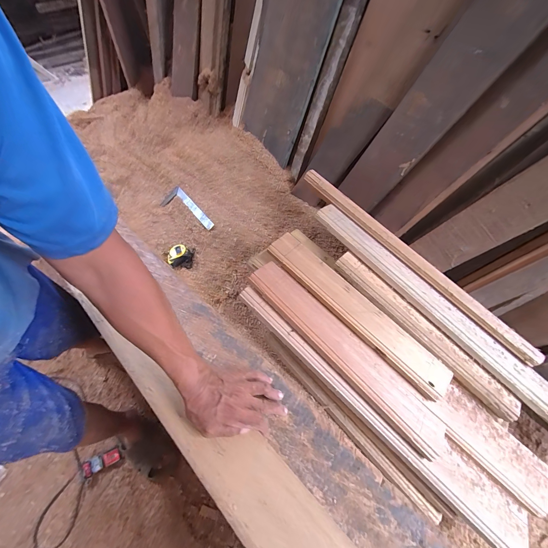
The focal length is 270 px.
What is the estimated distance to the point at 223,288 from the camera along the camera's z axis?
0.78 m

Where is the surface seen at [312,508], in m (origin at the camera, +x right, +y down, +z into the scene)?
(0.053, 0.325, 0.370)

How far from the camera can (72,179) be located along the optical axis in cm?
25.2

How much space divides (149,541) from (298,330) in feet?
2.73

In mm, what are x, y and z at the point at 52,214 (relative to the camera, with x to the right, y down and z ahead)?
(-200, -54, 242)

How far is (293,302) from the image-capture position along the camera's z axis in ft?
1.96

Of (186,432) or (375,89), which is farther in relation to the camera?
(375,89)

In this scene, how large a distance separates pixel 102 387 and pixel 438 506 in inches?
45.10

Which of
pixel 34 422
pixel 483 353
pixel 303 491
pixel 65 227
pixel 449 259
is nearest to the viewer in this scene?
pixel 65 227

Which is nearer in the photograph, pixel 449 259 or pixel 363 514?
pixel 363 514

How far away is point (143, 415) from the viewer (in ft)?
3.40

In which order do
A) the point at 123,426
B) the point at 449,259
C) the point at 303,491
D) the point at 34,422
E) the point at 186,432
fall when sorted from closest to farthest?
the point at 303,491, the point at 186,432, the point at 34,422, the point at 449,259, the point at 123,426

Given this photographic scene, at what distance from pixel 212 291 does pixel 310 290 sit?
29.6 centimetres

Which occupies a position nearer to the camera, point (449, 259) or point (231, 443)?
point (231, 443)

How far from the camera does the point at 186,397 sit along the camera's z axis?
0.41 meters

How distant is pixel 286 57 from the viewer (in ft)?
2.63

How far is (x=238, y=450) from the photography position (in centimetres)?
40.8

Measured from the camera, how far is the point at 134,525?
2.706 ft

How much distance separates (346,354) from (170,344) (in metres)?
0.36

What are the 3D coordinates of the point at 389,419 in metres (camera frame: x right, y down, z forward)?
(0.227, 0.284, 0.522)

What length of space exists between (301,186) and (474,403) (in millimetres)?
791

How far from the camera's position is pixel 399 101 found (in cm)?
66.6

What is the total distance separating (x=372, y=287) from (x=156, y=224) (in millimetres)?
776
